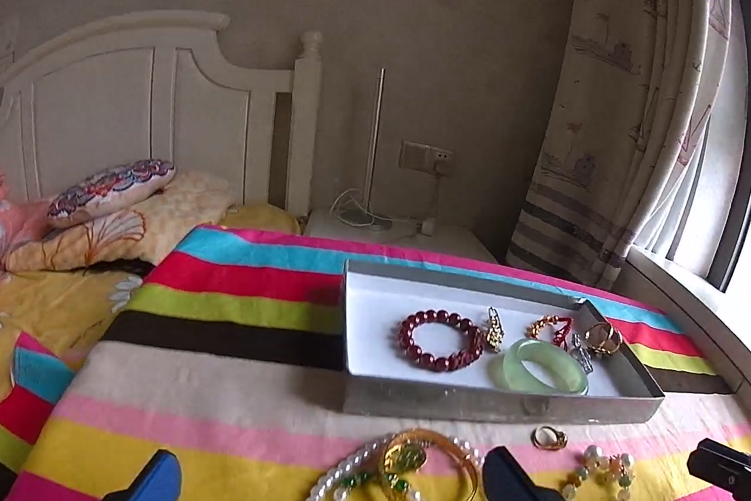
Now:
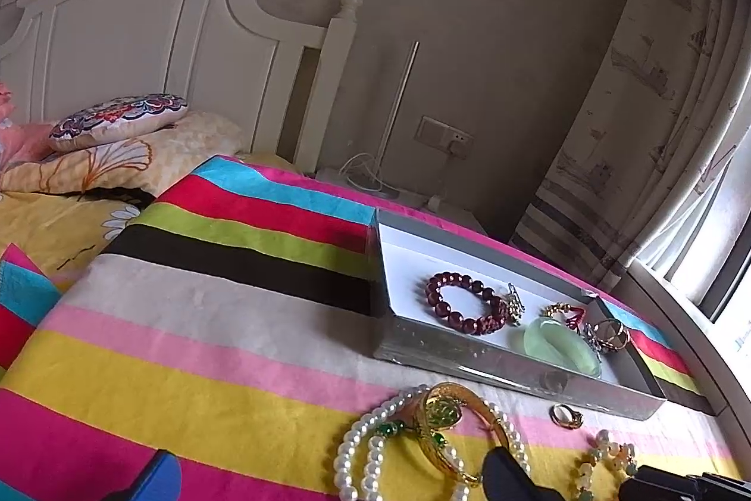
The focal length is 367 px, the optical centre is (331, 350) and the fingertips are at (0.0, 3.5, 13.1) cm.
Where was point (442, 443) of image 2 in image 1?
[406, 488]
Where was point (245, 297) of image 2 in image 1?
[225, 369]
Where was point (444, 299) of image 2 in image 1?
[414, 342]
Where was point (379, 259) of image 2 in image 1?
[344, 314]
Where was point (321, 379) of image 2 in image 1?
[291, 440]
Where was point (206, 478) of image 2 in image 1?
out of view
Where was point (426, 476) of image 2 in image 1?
out of view
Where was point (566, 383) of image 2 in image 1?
[549, 404]
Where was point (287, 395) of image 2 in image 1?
[260, 459]
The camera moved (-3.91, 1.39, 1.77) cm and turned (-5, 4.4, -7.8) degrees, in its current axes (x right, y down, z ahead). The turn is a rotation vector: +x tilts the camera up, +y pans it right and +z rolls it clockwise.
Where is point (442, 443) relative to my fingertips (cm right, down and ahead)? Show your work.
Same point in image 1: (406, 488)
Lens distortion: small
With the camera's turn undone = (406, 488) rotated by (5, -4.4, 7.8) degrees = (359, 458)
Shift in x = 359 - 442 = -83 px
Pixels from centre = 359 - 331 = 28 px
Depth = (focal length * move right - pixels from centre * move ahead) / shift = (367 * (-3.91) - 28 * 1.77) / (-83) = (-1434.97 - 49.56) / (-83) = -1484.53 / (-83) = 17.9 cm
Right of the camera ≈ 5.7 cm
Down from the camera ≈ 4.8 cm
Offset = (right, down, depth) - fingertips = (5.7, 4.8, 17.9) - (0.0, 3.5, 13.1) = (5.7, 1.3, 4.8) cm
Between the fingers? no
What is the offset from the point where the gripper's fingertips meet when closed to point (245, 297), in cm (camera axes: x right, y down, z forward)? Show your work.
Same point in image 1: (225, 369)
Lens distortion: small
With the camera's turn undone = (225, 369) rotated by (5, -4.4, 7.8) degrees = (194, 320)
Shift in x = 194 - 245 = -51 px
Pixels from centre = 194 - 331 = -137 px
Depth = (focal length * move right - pixels from centre * move ahead) / shift = (367 * (-3.91) - (-137) * 1.77) / (-51) = (-1434.97 - (-242.49)) / (-51) = -1192.48 / (-51) = 23.4 cm
Right of the camera ≈ -5.6 cm
Down from the camera ≈ -3.5 cm
Offset = (right, down, depth) - fingertips = (-5.6, -3.5, 23.4) - (0.0, 3.5, 13.1) = (-5.6, -7.0, 10.3) cm
Between the fingers? no
